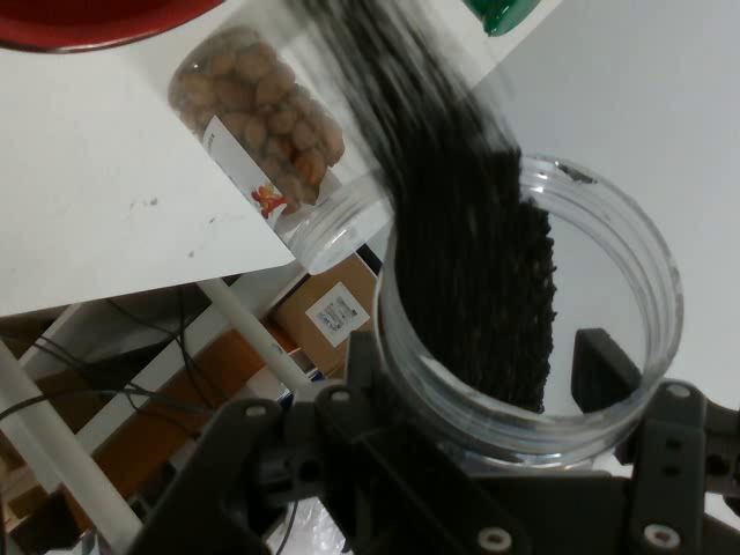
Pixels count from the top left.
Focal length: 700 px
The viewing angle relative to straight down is 82°.
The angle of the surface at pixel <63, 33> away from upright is 39°.
